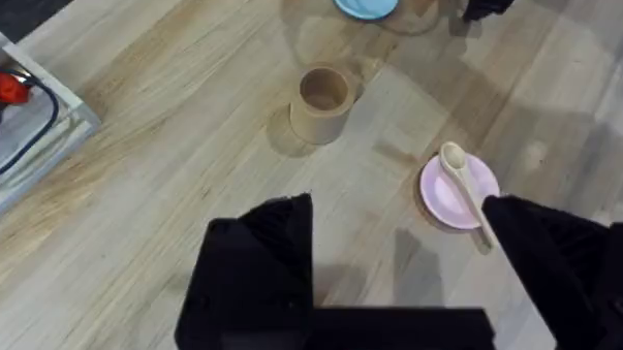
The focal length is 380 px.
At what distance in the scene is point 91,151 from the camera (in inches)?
14.18

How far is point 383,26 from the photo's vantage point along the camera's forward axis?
441 mm

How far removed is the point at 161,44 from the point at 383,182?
0.913 feet

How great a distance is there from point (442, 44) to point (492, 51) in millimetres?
60

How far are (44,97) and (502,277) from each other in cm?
47.6

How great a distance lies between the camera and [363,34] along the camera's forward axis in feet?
1.43

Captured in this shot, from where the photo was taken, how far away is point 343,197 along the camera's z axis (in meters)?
0.37

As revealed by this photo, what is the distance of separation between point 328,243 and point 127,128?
226 millimetres

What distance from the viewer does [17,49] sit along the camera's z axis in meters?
0.34

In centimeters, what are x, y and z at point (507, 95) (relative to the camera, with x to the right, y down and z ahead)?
(22.2, -9.0, 42.4)

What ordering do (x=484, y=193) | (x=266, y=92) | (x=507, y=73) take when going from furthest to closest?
(x=507, y=73) → (x=266, y=92) → (x=484, y=193)

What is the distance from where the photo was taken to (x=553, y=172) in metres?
0.40

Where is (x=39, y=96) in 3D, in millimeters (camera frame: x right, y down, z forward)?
(-267, -77, 371)

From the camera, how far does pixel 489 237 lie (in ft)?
1.18

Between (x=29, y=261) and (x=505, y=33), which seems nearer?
(x=29, y=261)

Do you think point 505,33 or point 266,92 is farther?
point 505,33

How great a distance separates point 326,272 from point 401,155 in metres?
0.14

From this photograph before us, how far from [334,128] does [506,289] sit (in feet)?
0.72

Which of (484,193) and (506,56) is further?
(506,56)

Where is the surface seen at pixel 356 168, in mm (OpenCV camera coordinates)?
(46, -6, 378)

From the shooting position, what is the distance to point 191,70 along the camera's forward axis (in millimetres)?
399

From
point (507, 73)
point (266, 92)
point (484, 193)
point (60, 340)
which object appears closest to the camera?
point (60, 340)

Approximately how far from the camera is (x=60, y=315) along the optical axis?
31.1 centimetres
